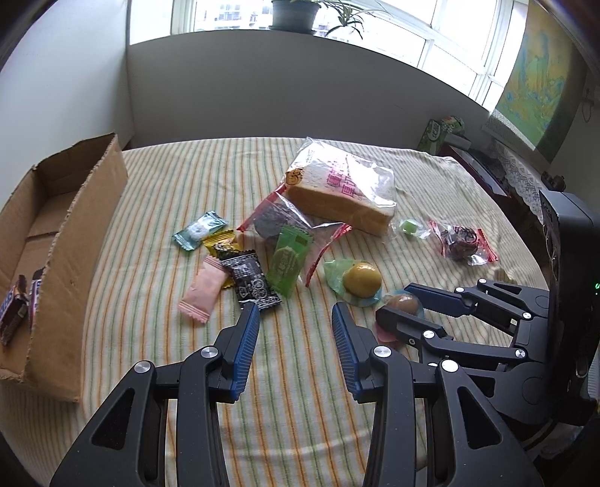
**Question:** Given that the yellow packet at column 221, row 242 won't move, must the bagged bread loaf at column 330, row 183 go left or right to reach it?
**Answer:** left

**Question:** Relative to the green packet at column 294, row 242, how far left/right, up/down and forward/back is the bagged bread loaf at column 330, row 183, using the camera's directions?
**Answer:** right 3.1 cm, up 5.4 cm, forward 4.5 cm

